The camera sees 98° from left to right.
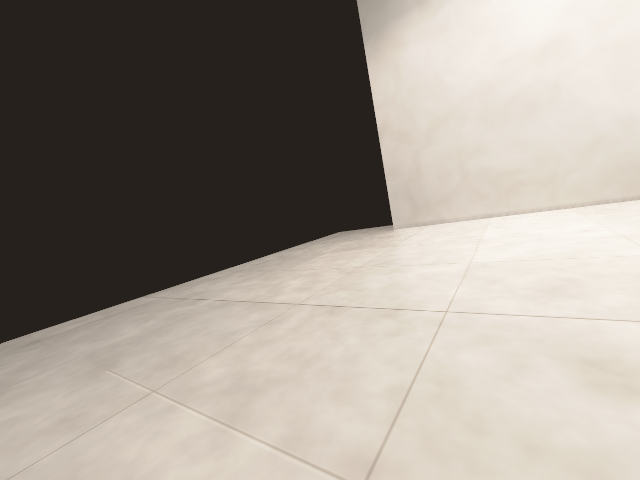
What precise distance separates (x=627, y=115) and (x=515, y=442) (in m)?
2.98

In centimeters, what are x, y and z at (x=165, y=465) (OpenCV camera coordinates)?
(-26.3, 38.4, 47.6)

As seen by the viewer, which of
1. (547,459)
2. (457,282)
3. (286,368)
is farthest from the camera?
(457,282)

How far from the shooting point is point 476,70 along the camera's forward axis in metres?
2.61

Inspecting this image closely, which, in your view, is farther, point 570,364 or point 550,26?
point 550,26

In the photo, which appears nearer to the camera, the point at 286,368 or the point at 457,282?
the point at 286,368

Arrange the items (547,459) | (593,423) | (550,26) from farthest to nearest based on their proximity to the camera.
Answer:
(550,26) → (593,423) → (547,459)

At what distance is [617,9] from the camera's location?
81.55 inches

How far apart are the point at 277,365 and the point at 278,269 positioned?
4.664ft

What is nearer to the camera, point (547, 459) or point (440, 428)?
point (547, 459)

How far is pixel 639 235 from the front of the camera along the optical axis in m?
1.27

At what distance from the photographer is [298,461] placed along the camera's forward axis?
43.5 centimetres

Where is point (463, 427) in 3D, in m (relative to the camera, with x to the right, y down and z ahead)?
(0.226, 0.295, 0.440)

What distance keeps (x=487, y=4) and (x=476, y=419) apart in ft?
11.02

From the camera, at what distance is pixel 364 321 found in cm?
90.4

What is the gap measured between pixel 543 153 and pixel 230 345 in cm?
294.7

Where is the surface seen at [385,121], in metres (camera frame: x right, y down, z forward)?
(0.740, -1.339, 3.159)

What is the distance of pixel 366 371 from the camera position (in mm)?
634

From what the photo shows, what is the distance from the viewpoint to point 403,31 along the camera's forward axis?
113.68 inches

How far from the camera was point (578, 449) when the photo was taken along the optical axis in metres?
0.37

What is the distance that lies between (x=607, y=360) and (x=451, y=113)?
2814mm

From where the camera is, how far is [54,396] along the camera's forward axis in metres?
0.79

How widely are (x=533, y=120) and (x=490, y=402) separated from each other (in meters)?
2.85
